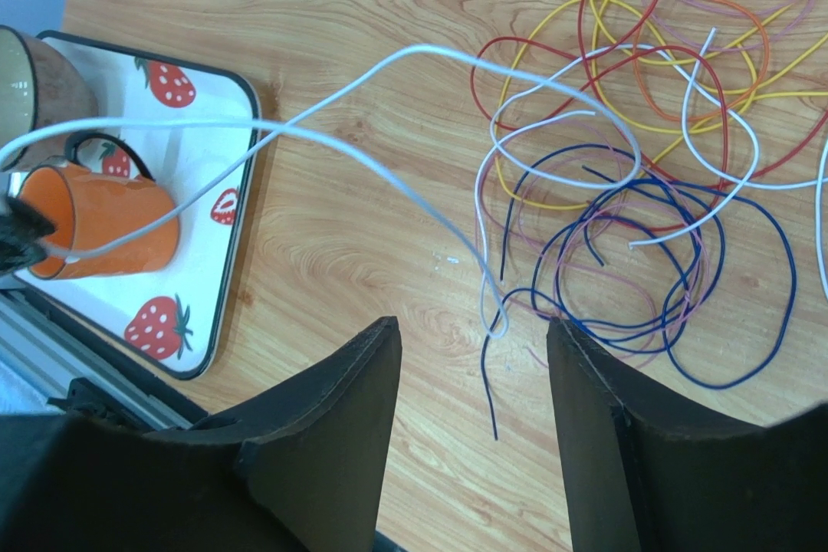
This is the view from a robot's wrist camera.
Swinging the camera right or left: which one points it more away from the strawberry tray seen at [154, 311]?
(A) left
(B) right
(B) right
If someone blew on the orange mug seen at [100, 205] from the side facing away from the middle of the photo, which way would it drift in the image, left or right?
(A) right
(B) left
(A) right
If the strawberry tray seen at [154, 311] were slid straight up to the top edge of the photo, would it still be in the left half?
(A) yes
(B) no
(A) yes
